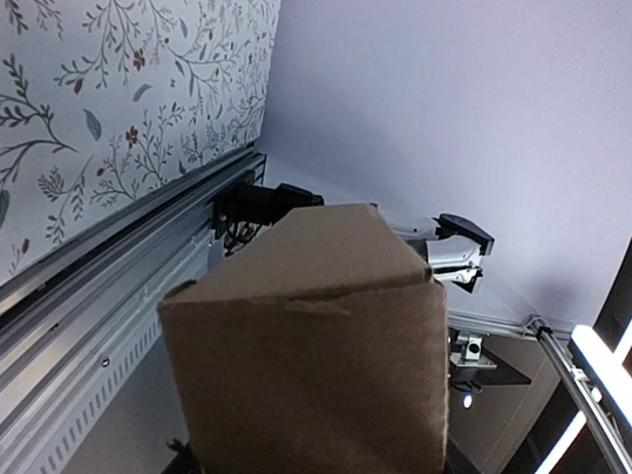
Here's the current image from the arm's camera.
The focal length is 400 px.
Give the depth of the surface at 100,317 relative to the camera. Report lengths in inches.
About 11.5 in.
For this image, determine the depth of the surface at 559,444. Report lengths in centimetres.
About 218.4 cm.
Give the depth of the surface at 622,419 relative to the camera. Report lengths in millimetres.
About 483 mm.
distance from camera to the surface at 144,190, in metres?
About 0.341 m.
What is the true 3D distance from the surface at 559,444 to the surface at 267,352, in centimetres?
About 307.7 cm.
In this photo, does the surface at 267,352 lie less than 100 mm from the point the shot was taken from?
Yes.
